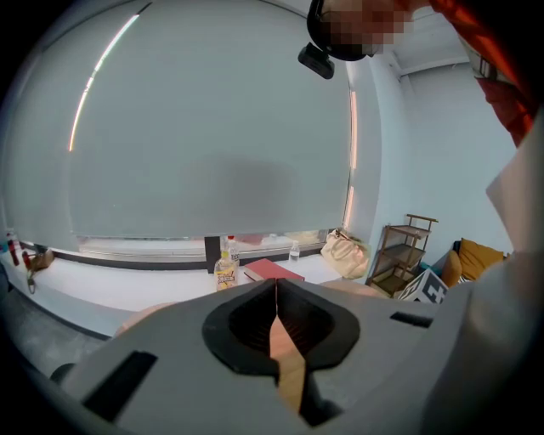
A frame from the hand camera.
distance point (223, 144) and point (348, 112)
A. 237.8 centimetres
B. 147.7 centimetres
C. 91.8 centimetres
C
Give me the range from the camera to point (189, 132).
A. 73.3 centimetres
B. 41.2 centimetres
B
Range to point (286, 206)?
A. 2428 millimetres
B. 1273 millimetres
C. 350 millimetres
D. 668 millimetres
D
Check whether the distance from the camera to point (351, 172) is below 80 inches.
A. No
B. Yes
B
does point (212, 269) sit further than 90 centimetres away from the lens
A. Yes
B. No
B
